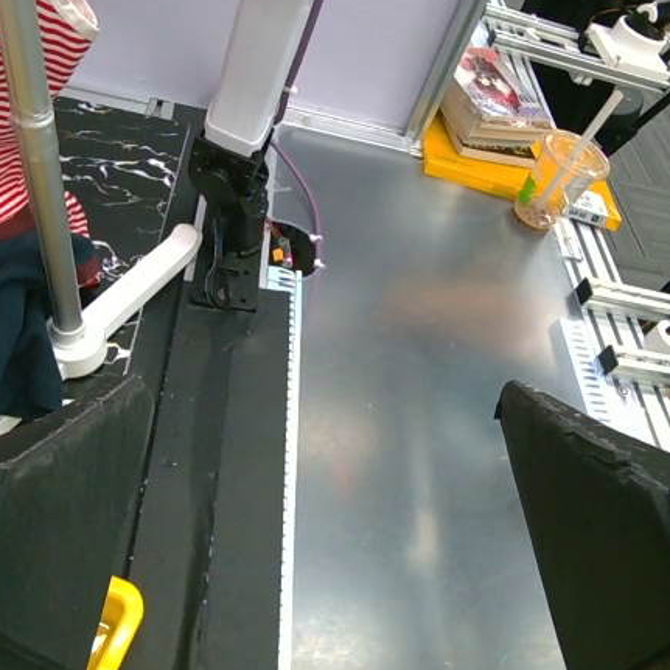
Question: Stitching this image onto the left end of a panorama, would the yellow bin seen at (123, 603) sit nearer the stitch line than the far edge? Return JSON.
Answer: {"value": "no"}

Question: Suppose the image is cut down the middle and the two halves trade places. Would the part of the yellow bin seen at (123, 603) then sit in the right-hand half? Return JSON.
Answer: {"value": "yes"}

